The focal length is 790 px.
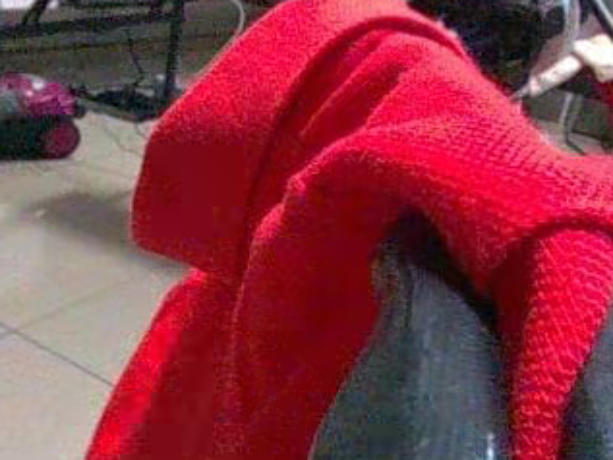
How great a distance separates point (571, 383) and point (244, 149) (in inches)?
3.76

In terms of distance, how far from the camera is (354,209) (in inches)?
3.59

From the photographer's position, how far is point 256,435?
0.113m

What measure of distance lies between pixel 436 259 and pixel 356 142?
19mm

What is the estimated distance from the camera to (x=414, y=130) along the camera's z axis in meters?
0.085

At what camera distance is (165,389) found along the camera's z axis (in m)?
0.181

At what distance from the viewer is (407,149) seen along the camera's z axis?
0.268 feet

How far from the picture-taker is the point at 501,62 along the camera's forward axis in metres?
0.333

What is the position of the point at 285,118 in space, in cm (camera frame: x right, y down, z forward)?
(-0.4, -2.0, 14.3)

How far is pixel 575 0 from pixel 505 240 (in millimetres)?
297

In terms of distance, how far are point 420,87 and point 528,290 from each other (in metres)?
0.056

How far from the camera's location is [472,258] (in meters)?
0.070

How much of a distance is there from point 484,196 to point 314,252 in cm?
3.5

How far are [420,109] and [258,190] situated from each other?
0.045m

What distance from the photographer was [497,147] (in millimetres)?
77

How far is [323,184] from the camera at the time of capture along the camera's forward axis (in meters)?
0.093

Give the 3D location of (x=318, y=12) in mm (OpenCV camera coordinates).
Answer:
(2, -41, 146)

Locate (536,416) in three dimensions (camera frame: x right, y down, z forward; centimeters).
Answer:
(1.8, 1.5, 6.0)
